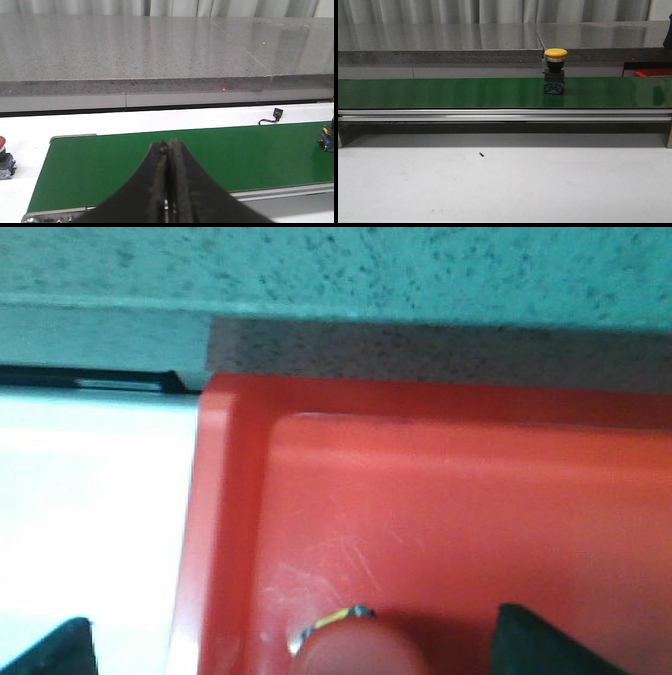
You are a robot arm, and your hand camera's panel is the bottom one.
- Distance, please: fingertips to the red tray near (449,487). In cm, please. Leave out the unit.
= 14
